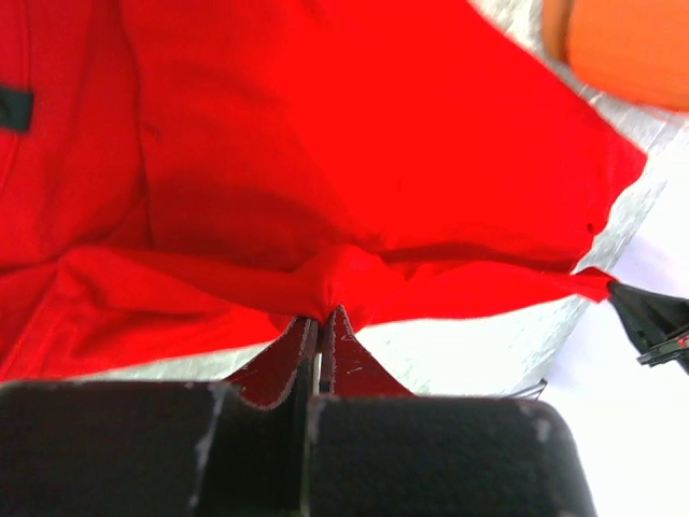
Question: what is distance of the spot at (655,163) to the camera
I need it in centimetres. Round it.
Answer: 56

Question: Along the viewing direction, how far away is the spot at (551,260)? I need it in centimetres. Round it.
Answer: 50

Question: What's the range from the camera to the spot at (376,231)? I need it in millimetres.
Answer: 299

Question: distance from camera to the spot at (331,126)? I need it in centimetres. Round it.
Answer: 24

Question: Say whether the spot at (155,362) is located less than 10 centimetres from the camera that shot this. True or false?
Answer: false

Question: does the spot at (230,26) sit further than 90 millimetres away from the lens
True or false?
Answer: true

